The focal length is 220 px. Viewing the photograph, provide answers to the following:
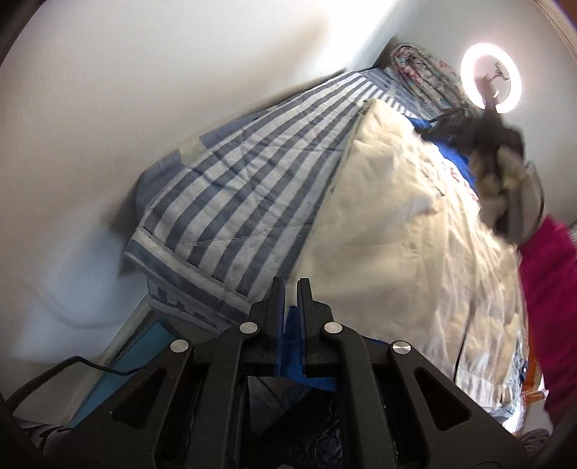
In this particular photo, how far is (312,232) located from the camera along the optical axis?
0.670ft

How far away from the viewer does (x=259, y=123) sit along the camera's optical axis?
0.254m

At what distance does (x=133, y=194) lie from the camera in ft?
0.591

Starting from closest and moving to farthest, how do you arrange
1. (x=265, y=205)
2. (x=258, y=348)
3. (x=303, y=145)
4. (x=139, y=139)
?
(x=258, y=348), (x=139, y=139), (x=265, y=205), (x=303, y=145)

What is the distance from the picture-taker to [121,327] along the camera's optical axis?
287mm

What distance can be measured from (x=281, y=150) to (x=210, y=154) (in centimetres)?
8.6

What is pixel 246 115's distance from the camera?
289 mm

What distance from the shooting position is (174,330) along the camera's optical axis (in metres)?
0.358

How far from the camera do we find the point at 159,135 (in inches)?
6.47

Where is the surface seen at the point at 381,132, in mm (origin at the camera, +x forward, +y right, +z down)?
(314, 148, -157)

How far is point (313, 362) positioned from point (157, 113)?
20.0 centimetres

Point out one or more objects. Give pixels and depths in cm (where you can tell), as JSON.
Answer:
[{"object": "pink sleeve", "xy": [548, 310]}, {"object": "folded floral blanket", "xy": [426, 72], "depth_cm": 84.7}, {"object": "ring light", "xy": [490, 79]}, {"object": "white wall", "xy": [144, 90], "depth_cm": 11.2}, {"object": "blue-and-white striped quilt", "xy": [252, 173], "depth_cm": 21.7}, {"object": "large cream garment", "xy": [403, 231]}]

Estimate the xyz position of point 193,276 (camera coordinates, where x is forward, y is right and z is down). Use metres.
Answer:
(0.156, -0.073, 0.035)

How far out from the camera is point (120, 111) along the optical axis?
10.6cm

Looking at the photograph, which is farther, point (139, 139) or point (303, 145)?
point (303, 145)

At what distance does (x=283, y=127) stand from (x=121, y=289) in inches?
12.58

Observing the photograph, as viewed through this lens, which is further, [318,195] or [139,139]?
[318,195]

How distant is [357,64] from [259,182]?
758mm
